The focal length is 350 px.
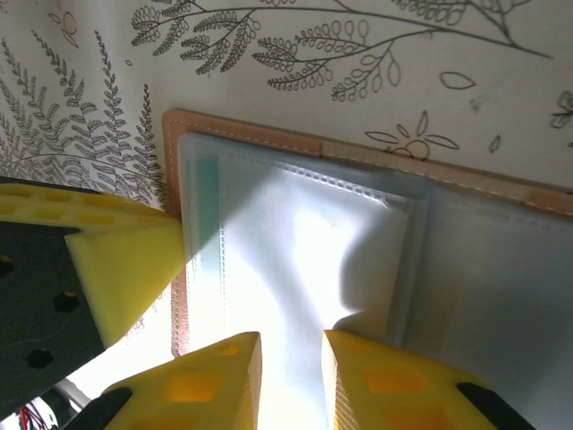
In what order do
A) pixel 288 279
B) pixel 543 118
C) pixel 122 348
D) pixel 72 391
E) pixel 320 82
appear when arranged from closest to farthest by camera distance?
pixel 543 118, pixel 320 82, pixel 288 279, pixel 122 348, pixel 72 391

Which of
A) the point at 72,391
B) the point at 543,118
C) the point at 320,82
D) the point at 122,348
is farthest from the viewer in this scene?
the point at 72,391

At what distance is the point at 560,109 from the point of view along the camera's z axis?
2.40 inches

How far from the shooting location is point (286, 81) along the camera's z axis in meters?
0.09

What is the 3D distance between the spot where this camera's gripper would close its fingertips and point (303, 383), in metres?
0.04

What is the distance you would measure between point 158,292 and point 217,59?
2.86 inches

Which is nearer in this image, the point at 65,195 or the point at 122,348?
the point at 65,195

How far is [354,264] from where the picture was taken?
0.09 meters

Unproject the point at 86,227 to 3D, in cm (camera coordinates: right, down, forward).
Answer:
(-5.4, 0.4, 9.3)

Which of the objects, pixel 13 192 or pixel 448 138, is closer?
pixel 448 138

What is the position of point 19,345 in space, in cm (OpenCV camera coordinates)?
(-6.9, 3.4, 8.9)

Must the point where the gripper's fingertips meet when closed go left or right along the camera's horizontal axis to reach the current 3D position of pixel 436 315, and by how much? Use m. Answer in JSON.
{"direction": "right", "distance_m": 0.035}

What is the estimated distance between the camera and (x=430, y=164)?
76 millimetres

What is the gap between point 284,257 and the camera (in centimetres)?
10.2

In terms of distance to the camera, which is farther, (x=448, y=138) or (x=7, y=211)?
(x=7, y=211)

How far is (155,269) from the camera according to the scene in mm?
109

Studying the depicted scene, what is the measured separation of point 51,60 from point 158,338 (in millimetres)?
129

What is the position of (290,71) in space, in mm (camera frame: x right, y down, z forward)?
(0, -35, 86)

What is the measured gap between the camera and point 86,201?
116 millimetres

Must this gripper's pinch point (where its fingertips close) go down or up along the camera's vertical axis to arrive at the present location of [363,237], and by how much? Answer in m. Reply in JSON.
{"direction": "up", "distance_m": 0.030}

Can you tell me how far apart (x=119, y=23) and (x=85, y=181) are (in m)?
0.07

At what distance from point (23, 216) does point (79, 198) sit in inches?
0.98

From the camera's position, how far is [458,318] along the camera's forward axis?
0.270 ft

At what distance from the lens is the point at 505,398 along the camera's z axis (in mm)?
82

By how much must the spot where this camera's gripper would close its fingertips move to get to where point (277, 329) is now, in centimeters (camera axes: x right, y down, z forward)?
(-0.5, 0.2, 2.2)

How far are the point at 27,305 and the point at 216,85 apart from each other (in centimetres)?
7.6

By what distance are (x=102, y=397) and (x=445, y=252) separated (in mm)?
75
